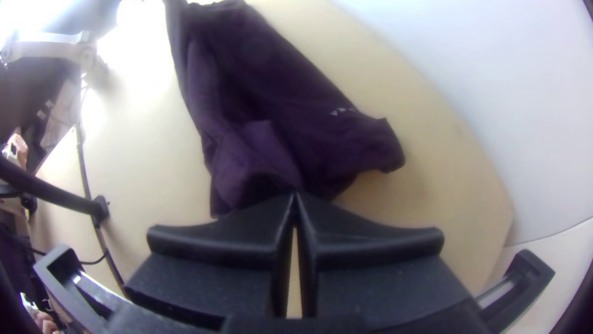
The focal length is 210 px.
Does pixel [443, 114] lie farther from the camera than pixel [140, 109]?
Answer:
yes
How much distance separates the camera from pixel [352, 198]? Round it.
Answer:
about 0.30m
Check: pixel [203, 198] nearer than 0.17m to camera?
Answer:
no
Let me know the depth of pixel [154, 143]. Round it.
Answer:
about 0.31m
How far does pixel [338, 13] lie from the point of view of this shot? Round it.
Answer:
about 0.52m
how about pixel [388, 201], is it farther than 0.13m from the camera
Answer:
yes
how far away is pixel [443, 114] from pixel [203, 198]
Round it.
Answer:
about 0.51m
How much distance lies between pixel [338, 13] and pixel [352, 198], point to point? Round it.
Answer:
about 0.50m
